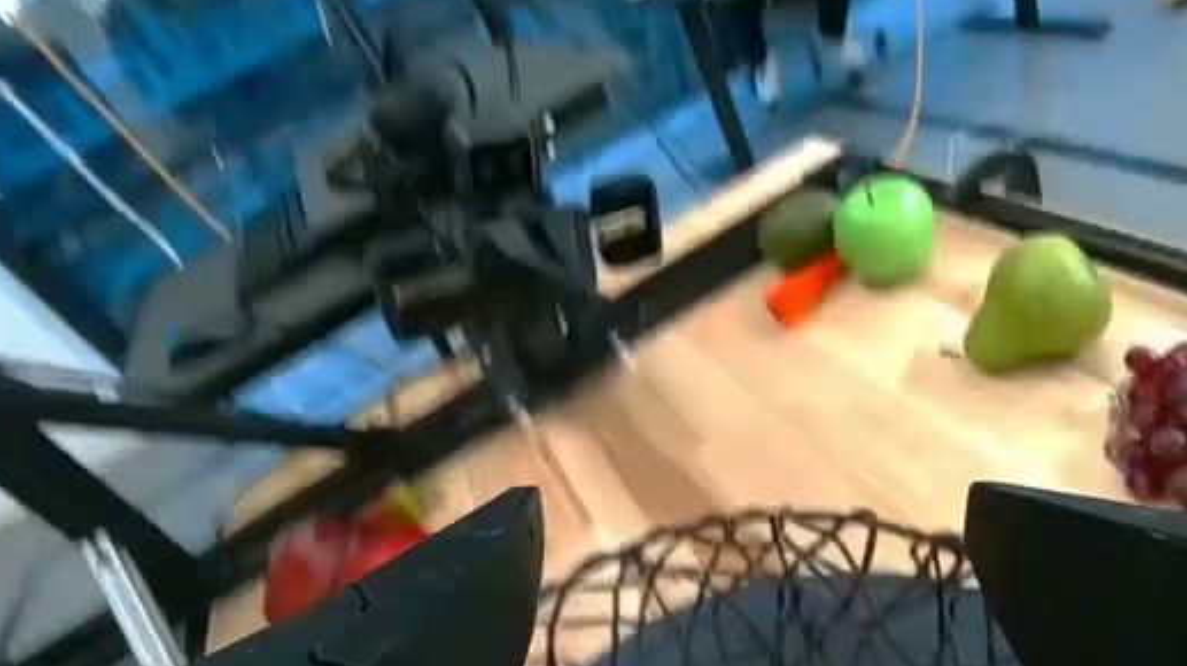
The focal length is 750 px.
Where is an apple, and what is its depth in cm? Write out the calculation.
Location: (887, 212)
Edges: (885, 175), (885, 285)
Size in pixels = 285 - 175 = 110 px
Physical size: about 8.8 cm
Depth = focal length * physical size / size in pixels = 750 * 8.8 / 110 = 60.0 cm
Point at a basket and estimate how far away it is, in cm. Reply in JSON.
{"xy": [770, 623], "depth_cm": 40.6}
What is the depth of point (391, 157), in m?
0.485
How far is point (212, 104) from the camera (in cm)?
291.0
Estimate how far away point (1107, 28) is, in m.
2.786
